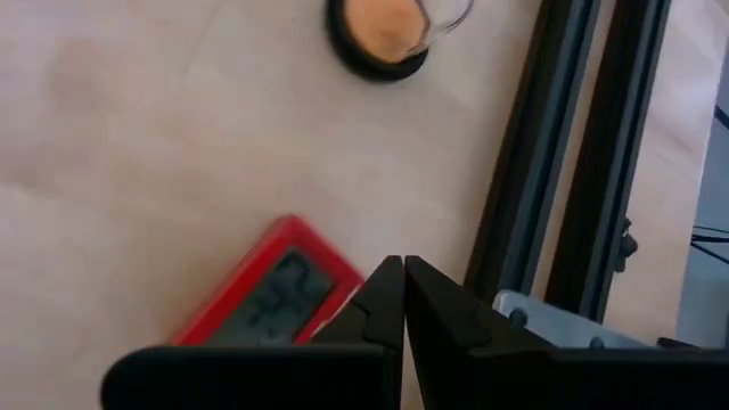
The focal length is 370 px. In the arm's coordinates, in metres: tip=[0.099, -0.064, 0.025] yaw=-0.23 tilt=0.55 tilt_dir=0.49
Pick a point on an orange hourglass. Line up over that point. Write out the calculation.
Orange hourglass: at (387, 33)
Going straight down, the gripper lands at: (352, 253)
Offset right in the picture ≈ 0.008 m
Offset up in the picture ≈ 0.083 m
Picture right, in the arm's axes = (cos(yaw), sin(yaw)) = (cos(-0.23), sin(-0.23)) = (0.974, -0.228)
Picture up, in the arm's axes = (-sin(yaw), cos(yaw)) = (0.228, 0.974)
Move = offset right * picture right + offset up * picture up = 0.008 * (0.974, -0.228) + 0.083 * (0.228, 0.974) = (0.027, 0.079) m
Goal = tip + move = (0.099, -0.064) + (0.027, 0.079) = (0.126, 0.015) m
Length of the move = sqrt(0.027^2 + 0.079^2) = 0.083 m
Already lined up (within 0.02 m)? 0.083 >= 0.02, so no
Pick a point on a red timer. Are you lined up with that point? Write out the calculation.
Red timer: at (273, 298)
Going straight down, the gripper lands at: (352, 253)
Offset right in the picture ≈ -0.033 m
Offset up in the picture ≈ -0.012 m
Picture right, in the arm's axes = (cos(yaw), sin(yaw)) = (cos(-0.23), sin(-0.23)) = (0.974, -0.228)
Picture up, in the arm's axes = (-sin(yaw), cos(yaw)) = (0.228, 0.974)
Move = offset right * picture right + offset up * picture up = -0.033 * (0.974, -0.228) + (-0.012) * (0.228, 0.974) = (-0.035, -0.004) m
Goal = tip + move = (0.099, -0.064) + (-0.035, -0.004) = (0.064, -0.068) m
Length of the move = sqrt((-0.035)^2 + (-0.004)^2) = 0.035 m
Lined up (within 0.02 m)? 0.035 >= 0.02, so no
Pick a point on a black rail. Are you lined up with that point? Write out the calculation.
Black rail: at (595, 160)
Going straight down, the gripper lands at: (352, 253)
Offset right in the picture ≈ 0.135 m
Offset up in the picture ≈ 0.043 m
Picture right, in the arm's axes = (cos(yaw), sin(yaw)) = (cos(-0.23), sin(-0.23)) = (0.974, -0.228)
Picture up, in the arm's axes = (-sin(yaw), cos(yaw)) = (0.228, 0.974)
Move = offset right * picture right + offset up * picture up = 0.135 * (0.974, -0.228) + 0.043 * (0.228, 0.974) = (0.141, 0.011) m
Goal = tip + move = (0.099, -0.064) + (0.141, 0.011) = (0.240, -0.053) m
Length of the move = sqrt(0.141^2 + 0.011^2) = 0.141 m
Lined up (within 0.02 m)? 0.141 >= 0.02, so no
